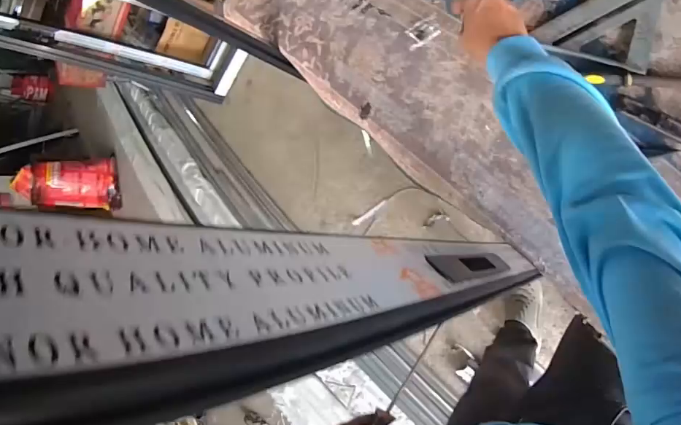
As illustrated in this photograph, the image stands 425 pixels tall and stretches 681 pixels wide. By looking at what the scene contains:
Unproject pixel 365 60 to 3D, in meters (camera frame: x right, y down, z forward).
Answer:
(0.035, -0.250, 0.711)

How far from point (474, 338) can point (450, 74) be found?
1.081 metres

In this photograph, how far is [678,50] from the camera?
420 mm

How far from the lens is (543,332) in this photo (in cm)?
120.8

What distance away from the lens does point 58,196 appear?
2.493 m

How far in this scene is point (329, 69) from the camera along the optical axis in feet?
2.482

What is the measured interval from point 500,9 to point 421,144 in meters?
0.242

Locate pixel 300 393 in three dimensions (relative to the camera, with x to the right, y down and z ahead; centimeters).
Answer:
(-19.4, 77.4, 183.0)

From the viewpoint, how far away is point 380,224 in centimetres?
157.2

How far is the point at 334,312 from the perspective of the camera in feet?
0.538

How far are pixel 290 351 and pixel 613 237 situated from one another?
0.248 metres

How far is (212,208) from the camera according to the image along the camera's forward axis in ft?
7.151

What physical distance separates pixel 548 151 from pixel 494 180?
0.699ft

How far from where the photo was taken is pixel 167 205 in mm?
2295

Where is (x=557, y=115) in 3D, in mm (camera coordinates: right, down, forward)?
(194, -90, 367)

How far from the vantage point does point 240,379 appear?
0.124 meters

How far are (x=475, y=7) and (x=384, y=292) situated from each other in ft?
1.378
